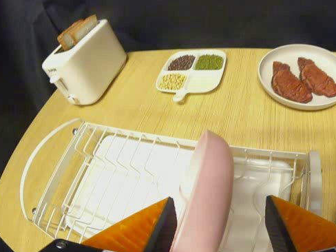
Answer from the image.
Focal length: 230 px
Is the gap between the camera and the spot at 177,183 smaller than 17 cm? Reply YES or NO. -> NO
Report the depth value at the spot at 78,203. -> 37.3 cm
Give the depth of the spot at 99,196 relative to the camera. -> 37.1 cm
